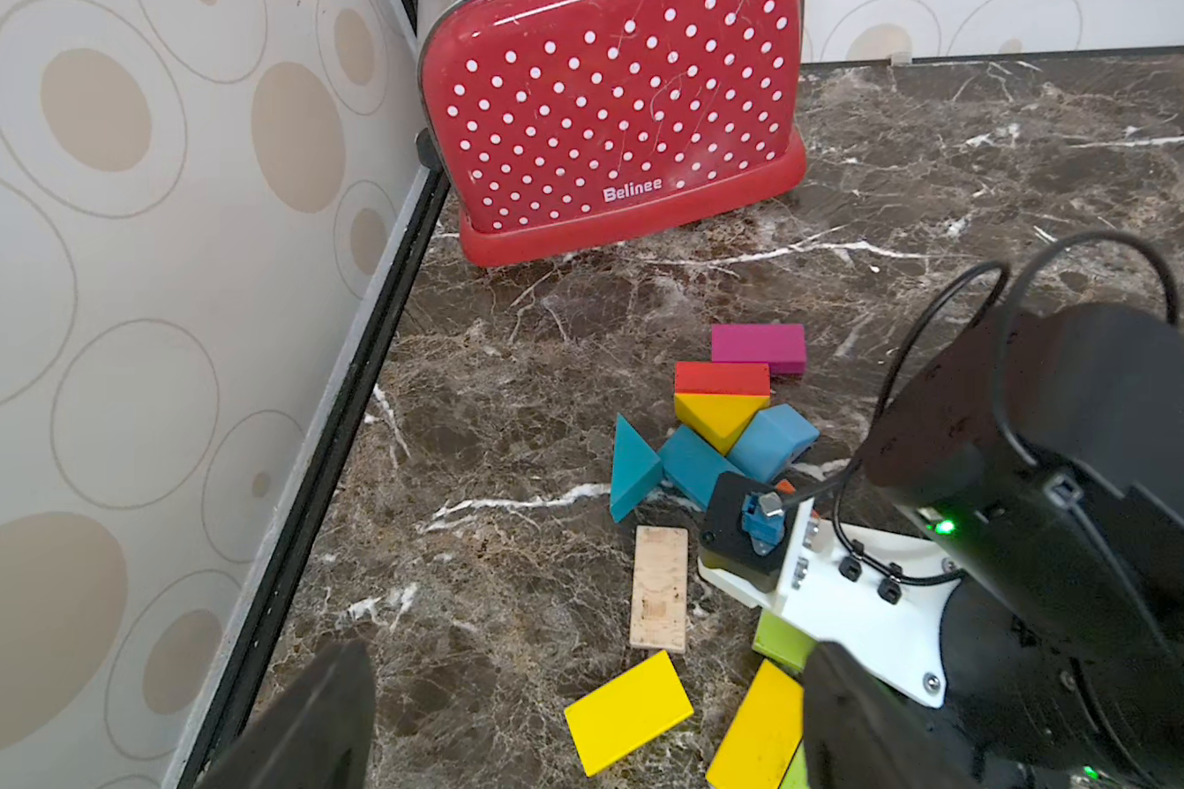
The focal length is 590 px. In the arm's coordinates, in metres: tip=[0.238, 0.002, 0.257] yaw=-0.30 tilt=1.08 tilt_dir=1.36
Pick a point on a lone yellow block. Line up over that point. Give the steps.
Lone yellow block: at (626, 713)
Going straight down, the gripper lands at: (660, 741)
Offset right in the picture ≈ -0.015 m
Offset up in the picture ≈ 0.011 m
Picture right, in the arm's axes = (cos(yaw), sin(yaw)) = (cos(-0.30), sin(-0.30)) = (0.955, -0.296)
Picture up, in the arm's axes = (-sin(yaw), cos(yaw)) = (0.296, 0.955)
Move = offset right * picture right + offset up * picture up = -0.015 * (0.955, -0.296) + 0.011 * (0.296, 0.955) = (-0.011, 0.015) m
Goal = tip + move = (0.238, 0.002) + (-0.011, 0.015) = (0.227, 0.017) m
Distance to move = sqrt((-0.011)^2 + 0.015^2) = 0.019 m
Lined up before moving (within 0.02 m)? 0.019 < 0.02, so yes
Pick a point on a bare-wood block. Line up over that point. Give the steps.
Bare-wood block: at (660, 588)
Going straight down, the gripper lands at: (660, 741)
Offset right in the picture ≈ 0.006 m
Offset up in the picture ≈ 0.067 m
Picture right, in the arm's axes = (cos(yaw), sin(yaw)) = (cos(-0.30), sin(-0.30)) = (0.955, -0.296)
Picture up, in the arm's axes = (-sin(yaw), cos(yaw)) = (0.296, 0.955)
Move = offset right * picture right + offset up * picture up = 0.006 * (0.955, -0.296) + 0.067 * (0.296, 0.955) = (0.026, 0.062) m
Goal = tip + move = (0.238, 0.002) + (0.026, 0.062) = (0.264, 0.064) m
Distance to move = sqrt(0.026^2 + 0.062^2) = 0.067 m
Lined up before moving (within 0.02 m)? 0.067 >= 0.02, so no
